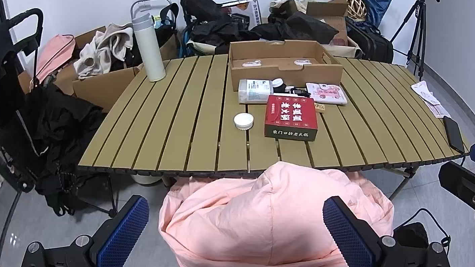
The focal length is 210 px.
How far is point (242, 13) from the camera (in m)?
1.003
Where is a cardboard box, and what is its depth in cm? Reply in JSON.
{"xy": [291, 116], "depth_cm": 41.0}
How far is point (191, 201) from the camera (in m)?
0.296
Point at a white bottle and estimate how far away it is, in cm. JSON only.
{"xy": [142, 25], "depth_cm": 49.4}
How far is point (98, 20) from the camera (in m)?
1.040
